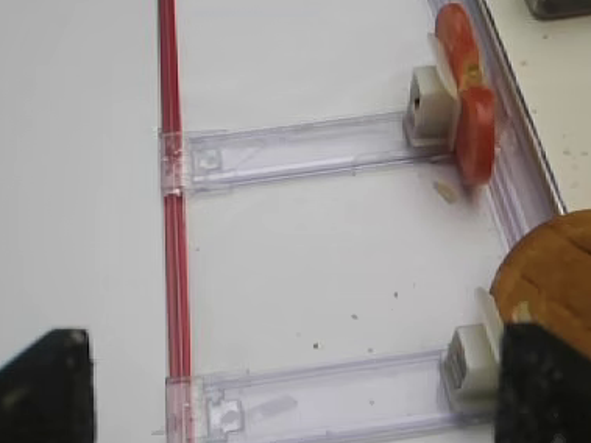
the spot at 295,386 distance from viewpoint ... 33.9 centimetres
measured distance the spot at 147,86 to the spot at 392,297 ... 18.9 centimetres
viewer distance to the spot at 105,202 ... 39.6 centimetres
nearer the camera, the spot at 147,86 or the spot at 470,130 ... The spot at 470,130
